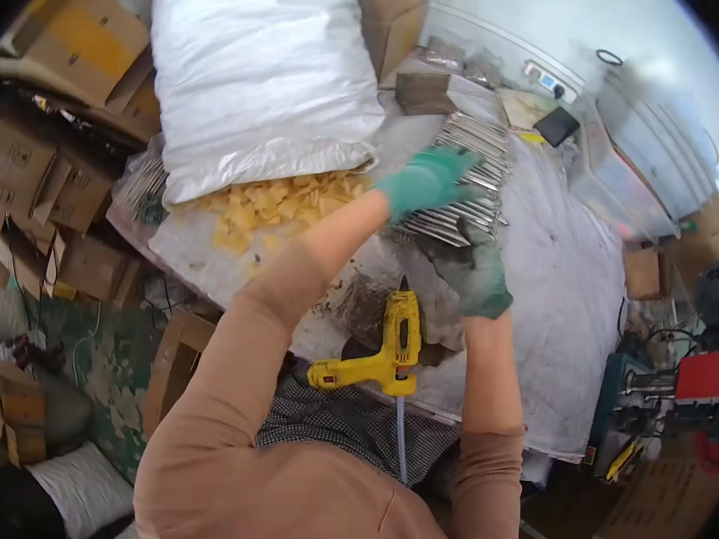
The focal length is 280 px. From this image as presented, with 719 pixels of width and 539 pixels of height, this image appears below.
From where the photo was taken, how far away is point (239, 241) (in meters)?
0.456

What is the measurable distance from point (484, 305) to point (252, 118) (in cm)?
43.9

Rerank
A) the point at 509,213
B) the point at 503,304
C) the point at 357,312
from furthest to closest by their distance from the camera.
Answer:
the point at 509,213
the point at 357,312
the point at 503,304

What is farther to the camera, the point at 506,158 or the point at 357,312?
the point at 506,158

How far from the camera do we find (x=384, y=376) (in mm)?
376

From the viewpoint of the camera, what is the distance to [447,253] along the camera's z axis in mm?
358

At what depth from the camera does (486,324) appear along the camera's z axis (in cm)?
28.8

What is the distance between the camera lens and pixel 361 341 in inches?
15.94

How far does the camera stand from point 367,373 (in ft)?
1.248

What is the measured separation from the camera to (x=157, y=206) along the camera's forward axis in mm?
443

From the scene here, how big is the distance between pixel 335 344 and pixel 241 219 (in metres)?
0.271

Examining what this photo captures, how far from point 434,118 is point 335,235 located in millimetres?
452

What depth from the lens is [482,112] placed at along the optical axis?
0.578 m

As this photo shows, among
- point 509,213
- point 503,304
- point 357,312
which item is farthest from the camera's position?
point 509,213

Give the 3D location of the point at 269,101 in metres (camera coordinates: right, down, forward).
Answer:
(-0.141, -0.269, 0.367)

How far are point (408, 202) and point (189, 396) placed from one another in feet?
0.970

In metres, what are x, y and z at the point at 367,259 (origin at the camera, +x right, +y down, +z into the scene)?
(0.014, -0.017, 0.467)

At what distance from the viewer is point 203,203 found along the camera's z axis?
0.464 meters

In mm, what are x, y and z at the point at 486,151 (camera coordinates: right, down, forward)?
(272, -257, 515)

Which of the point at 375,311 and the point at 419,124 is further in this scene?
the point at 419,124

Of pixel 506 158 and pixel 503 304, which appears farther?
pixel 506 158

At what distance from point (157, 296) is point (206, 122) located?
65.2cm

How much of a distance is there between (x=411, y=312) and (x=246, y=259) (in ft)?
0.941
